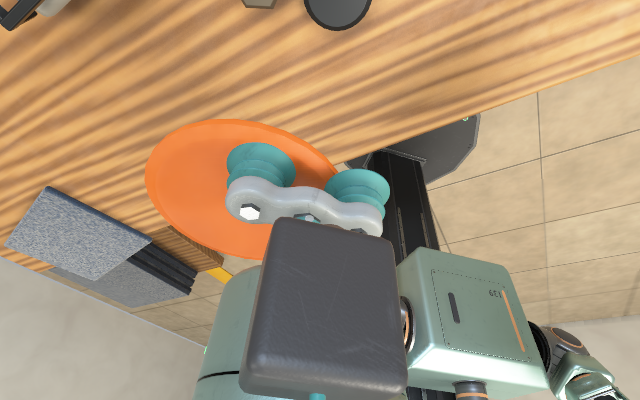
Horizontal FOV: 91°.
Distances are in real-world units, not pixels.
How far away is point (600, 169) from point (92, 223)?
2.279m

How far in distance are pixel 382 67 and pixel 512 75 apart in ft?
0.729

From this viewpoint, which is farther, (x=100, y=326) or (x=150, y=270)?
(x=100, y=326)

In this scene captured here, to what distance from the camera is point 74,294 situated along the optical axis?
3257 mm

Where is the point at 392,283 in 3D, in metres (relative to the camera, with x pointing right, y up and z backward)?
(0.017, -0.019, -0.073)

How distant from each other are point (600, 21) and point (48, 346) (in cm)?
420.5

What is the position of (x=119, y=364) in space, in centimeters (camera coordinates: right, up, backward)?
(-219.3, -179.9, -344.3)

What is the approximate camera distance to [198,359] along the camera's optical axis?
4.325m

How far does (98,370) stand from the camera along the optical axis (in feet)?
10.676

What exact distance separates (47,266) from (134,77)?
3.342 ft

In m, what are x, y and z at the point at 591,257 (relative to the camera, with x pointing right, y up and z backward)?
(1.945, -0.412, -2.255)

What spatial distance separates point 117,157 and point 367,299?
838 millimetres

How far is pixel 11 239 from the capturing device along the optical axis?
1.014 metres

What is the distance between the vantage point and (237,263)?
8.638ft

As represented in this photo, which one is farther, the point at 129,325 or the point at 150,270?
the point at 129,325

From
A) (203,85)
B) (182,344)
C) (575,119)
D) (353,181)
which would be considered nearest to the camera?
(353,181)

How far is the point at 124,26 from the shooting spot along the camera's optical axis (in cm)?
51.8

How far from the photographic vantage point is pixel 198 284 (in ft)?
9.754

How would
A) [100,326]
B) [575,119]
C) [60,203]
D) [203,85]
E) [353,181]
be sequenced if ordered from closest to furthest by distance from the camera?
[353,181]
[203,85]
[60,203]
[575,119]
[100,326]

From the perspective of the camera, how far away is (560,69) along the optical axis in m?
0.526

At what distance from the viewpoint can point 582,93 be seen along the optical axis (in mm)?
1359

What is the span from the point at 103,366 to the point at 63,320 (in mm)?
644

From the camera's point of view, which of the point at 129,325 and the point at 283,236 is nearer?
the point at 283,236
